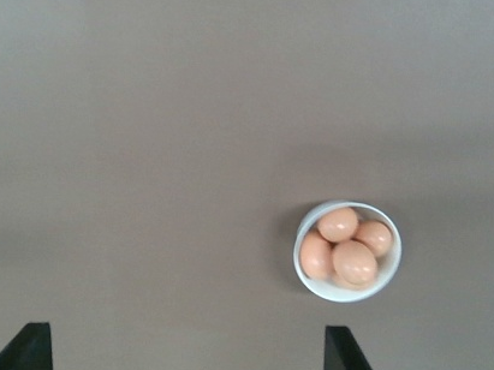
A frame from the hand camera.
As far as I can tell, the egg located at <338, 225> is 20.1 in from the camera.
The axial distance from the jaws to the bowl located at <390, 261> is 14.0 in.
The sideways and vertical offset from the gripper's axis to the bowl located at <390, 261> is 8.1 in to the right and 3.6 in down.
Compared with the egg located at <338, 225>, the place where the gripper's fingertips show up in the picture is lower.
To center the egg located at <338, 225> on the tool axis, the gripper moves 5.5 in to the right and 1.8 in down.
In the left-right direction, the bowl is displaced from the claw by 8.1 in to the right.
